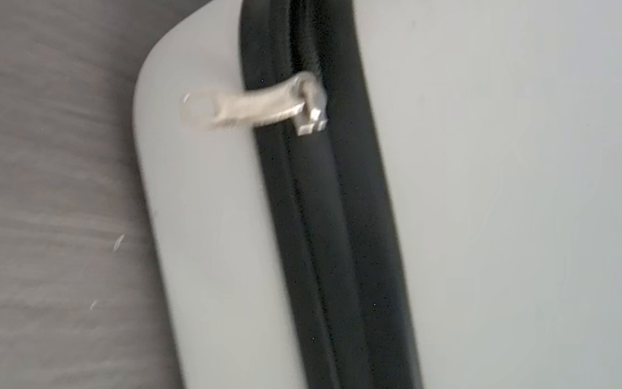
Input: If you measured from the camera, would pixel (229, 172) or pixel (493, 218) be closer?
Output: pixel (493, 218)
Input: I want to know how far pixel (330, 197) is from the luggage near (559, 198). Use cm. Digits only.
Output: 5.6
Input: how far away is the luggage near (559, 198) from the camera in this shot
Use cm. Digits only.
Output: 13.5
Input: depth from camera for pixel (330, 197)
Use cm. Digits only.
Output: 15.3
Input: Am I right that pixel (424, 72) is closer to the camera than pixel (204, 358), or not? Write 1 for yes and 0 for no.
Output: 1
Input: Work out how far pixel (424, 72) is from pixel (547, 78). Use cm. Digits only.
Output: 2.8
Input: Straight-line distance, pixel (481, 75) to pixel (229, 172)? Use cm. Digits only.
Output: 8.5
